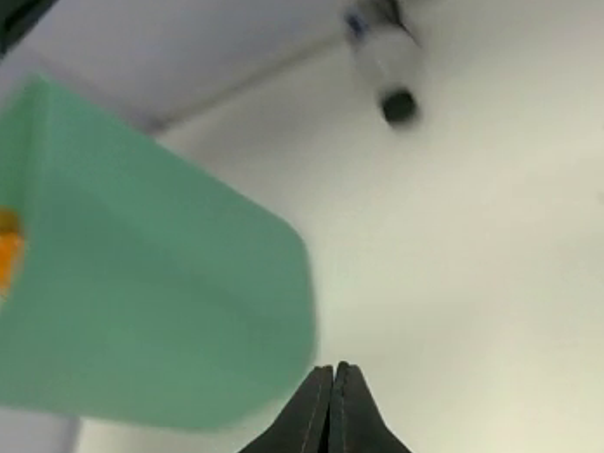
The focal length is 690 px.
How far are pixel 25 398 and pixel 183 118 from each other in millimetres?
517

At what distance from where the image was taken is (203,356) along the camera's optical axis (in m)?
0.514

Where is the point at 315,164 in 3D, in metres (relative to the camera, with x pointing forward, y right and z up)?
(0.689, 0.014, 0.061)

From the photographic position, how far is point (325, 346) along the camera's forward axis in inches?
22.71

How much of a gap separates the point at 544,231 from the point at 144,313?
0.278 metres

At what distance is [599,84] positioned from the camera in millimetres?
479

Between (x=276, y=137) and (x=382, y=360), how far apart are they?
1.046 ft

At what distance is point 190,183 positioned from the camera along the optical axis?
0.536 meters

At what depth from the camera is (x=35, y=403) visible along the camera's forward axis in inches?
20.58

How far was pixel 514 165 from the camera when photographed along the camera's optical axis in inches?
19.92

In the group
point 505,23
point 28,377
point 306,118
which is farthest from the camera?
point 306,118

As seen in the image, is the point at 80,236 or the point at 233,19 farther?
the point at 233,19

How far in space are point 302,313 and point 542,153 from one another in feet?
0.754

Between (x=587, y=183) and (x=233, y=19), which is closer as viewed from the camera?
(x=587, y=183)

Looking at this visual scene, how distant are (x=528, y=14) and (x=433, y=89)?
0.324ft

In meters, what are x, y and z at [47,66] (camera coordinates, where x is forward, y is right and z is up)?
(0.913, -0.318, 0.199)

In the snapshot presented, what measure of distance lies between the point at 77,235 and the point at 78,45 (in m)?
0.503

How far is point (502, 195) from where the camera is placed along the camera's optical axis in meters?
0.503

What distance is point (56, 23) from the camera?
0.840 meters

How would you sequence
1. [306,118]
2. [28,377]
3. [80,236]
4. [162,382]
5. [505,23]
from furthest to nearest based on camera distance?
[306,118] > [505,23] > [162,382] > [28,377] > [80,236]

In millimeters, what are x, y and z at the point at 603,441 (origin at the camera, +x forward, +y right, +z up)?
(375, 175, -125)

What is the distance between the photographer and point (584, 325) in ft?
1.358

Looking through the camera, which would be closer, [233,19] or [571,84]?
[571,84]
